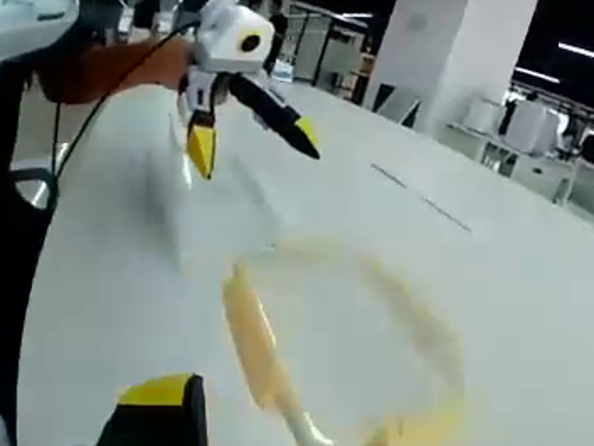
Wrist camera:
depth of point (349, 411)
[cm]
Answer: 24.0 cm
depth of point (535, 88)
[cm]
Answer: 372.2 cm
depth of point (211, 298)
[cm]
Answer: 36.9 cm
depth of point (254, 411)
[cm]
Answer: 22.3 cm
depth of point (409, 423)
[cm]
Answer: 23.2 cm
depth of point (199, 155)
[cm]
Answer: 37.9 cm
